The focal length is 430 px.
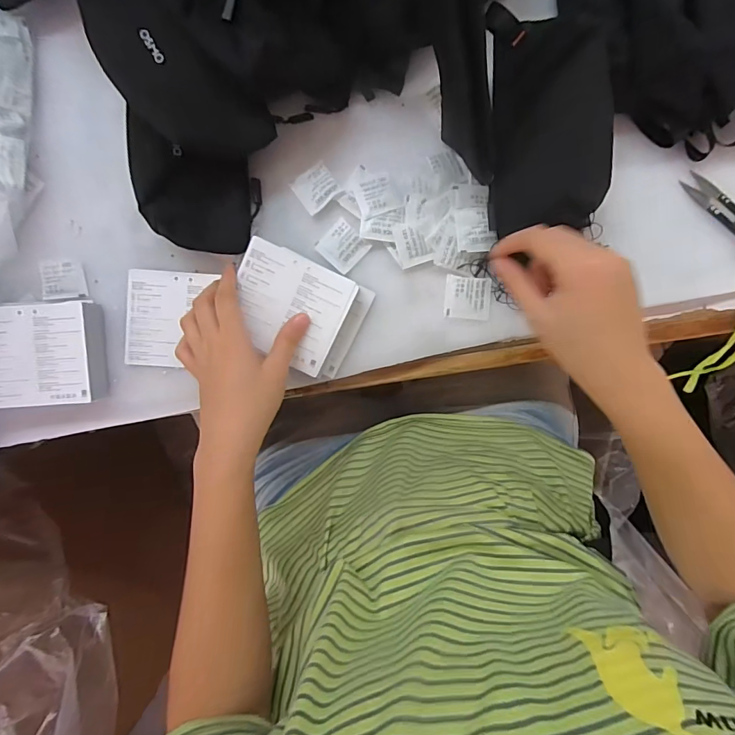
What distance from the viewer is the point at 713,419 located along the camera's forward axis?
778mm

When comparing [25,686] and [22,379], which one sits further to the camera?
[25,686]

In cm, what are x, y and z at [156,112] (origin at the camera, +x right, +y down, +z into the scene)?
(-17.0, -20.9, 35.5)

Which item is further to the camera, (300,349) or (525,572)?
(300,349)

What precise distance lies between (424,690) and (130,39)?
1.610ft

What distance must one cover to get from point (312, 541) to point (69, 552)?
59.5 cm

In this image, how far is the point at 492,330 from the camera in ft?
1.321

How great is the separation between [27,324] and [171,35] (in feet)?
0.893

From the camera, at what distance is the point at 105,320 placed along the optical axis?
423mm

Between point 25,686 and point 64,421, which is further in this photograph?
point 25,686

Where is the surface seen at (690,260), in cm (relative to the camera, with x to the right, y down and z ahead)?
(30.1, -10.0, 38.2)

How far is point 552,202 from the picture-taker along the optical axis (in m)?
0.335

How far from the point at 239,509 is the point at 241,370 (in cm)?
10.4

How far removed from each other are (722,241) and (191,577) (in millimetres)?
535

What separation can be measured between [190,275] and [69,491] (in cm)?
55.0

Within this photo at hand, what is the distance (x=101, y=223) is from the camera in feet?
1.393

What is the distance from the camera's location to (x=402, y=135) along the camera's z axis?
1.300ft

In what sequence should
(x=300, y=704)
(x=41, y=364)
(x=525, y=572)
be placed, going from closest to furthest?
(x=300, y=704)
(x=525, y=572)
(x=41, y=364)

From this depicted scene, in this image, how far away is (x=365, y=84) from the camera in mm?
386

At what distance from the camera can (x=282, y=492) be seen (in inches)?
18.64

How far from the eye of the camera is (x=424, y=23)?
0.350 meters

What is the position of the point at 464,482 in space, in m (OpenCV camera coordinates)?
(0.086, 0.099, 0.373)

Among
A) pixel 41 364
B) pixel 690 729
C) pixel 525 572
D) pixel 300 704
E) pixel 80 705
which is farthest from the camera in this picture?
pixel 80 705
